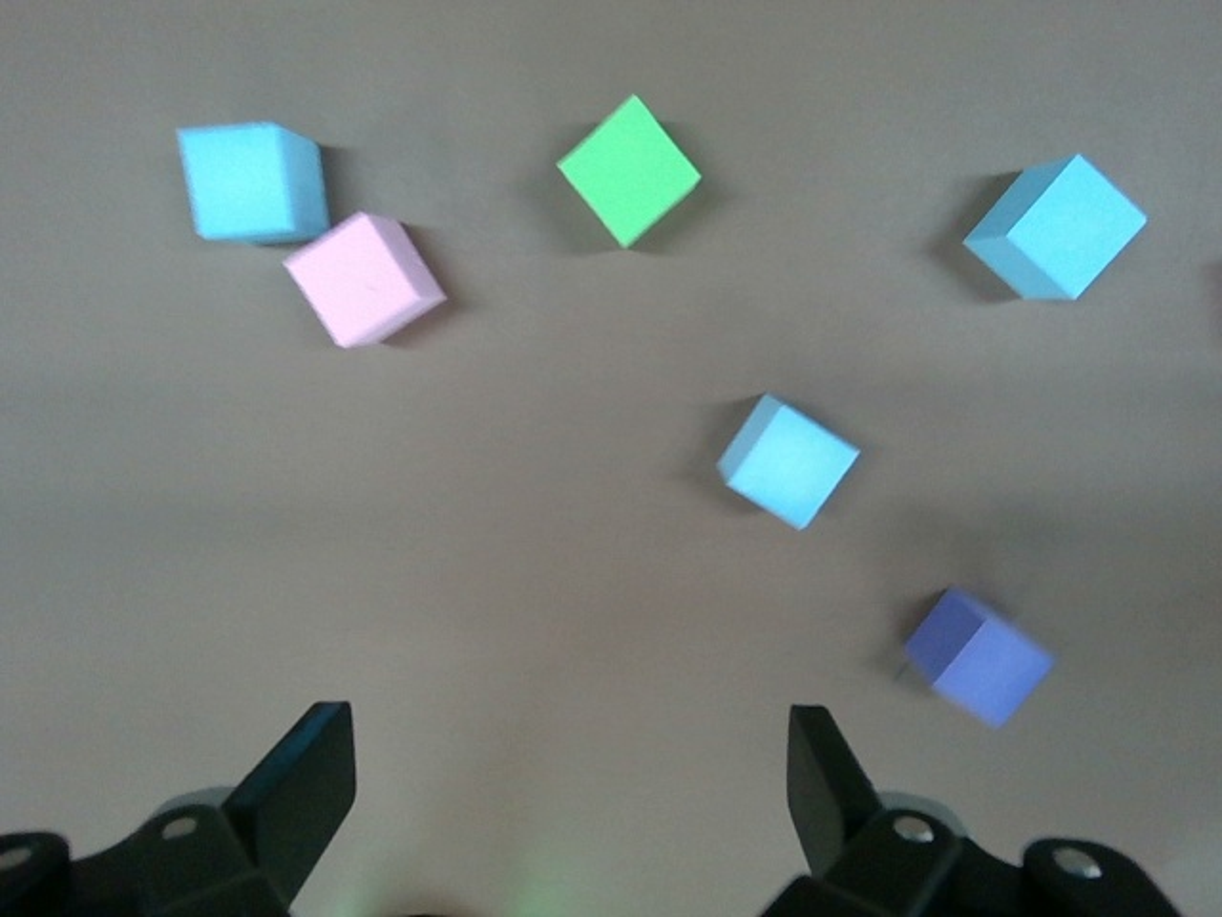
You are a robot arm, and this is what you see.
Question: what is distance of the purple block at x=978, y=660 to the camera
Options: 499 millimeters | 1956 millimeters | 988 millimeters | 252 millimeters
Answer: 499 millimeters

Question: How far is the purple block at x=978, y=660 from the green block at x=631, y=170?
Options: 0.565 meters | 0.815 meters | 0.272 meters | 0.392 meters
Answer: 0.392 meters

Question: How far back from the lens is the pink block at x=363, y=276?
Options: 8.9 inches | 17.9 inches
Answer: 17.9 inches

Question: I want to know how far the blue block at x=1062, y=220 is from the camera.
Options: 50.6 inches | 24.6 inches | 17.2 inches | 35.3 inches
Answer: 17.2 inches

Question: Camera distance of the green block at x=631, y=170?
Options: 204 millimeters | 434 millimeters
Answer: 434 millimeters

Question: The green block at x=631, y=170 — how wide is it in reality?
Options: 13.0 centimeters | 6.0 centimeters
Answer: 6.0 centimeters

